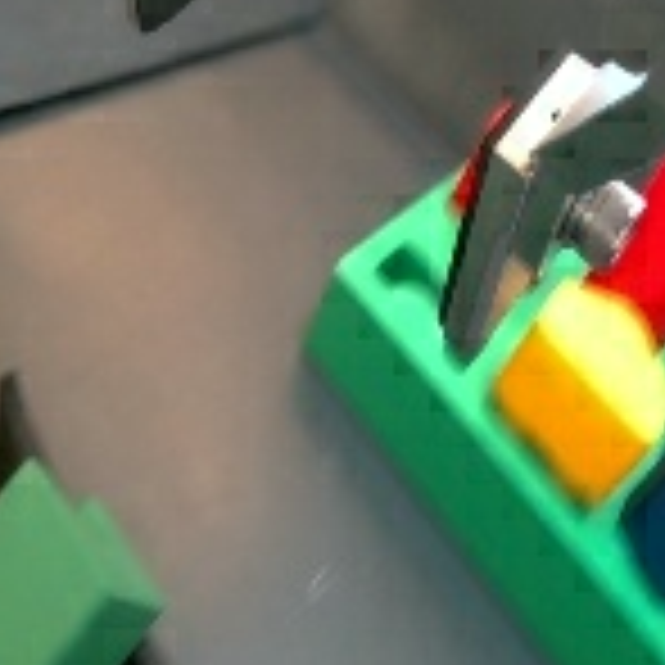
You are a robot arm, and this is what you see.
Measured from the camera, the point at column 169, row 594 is 0.29 m away.
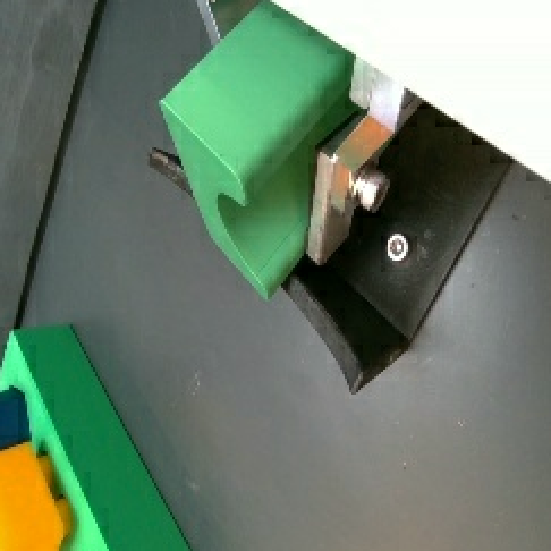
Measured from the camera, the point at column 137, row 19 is 0.29 m away.
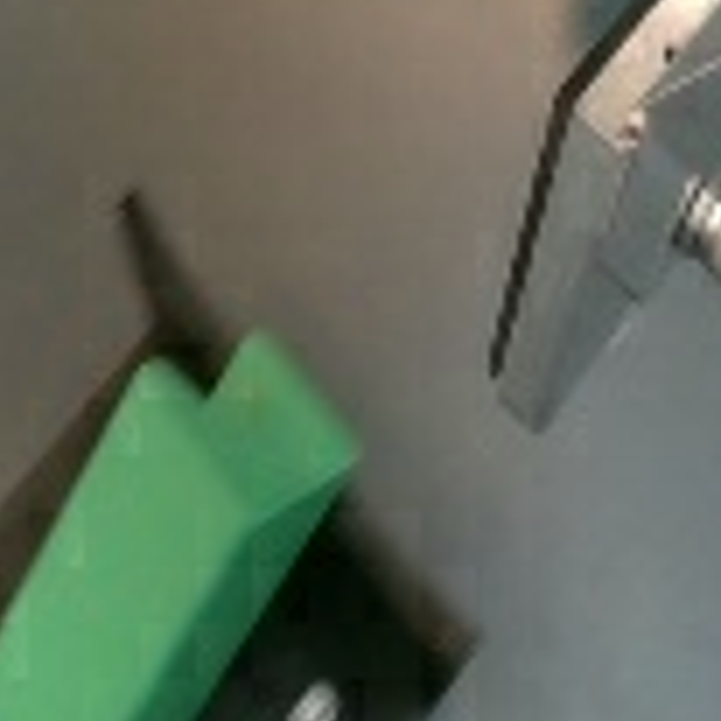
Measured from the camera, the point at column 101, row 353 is 0.34 m away.
